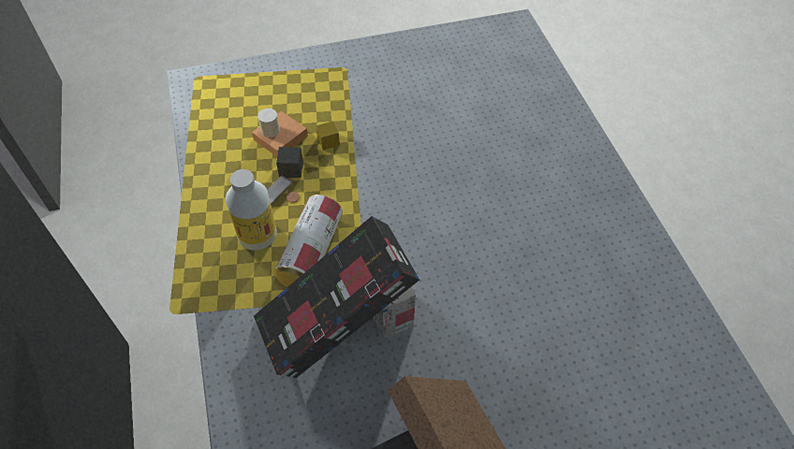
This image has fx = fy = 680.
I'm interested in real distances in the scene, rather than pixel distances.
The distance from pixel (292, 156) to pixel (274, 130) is 6.6 centimetres.
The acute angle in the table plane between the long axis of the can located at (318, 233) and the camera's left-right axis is 74 degrees.
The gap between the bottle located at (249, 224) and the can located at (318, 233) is 3.1 centimetres.
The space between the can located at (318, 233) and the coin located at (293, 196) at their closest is 3.6 centimetres.
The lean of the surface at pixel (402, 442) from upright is 90 degrees.
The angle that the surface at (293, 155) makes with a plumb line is 90 degrees.
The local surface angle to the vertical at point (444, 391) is 40 degrees.
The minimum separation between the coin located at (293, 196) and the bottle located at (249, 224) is 4.4 centimetres.
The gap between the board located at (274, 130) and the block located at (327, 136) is 1.6 centimetres.
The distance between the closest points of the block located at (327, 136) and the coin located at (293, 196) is 9.3 centimetres.
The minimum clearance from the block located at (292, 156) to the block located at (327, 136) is 3.7 centimetres.
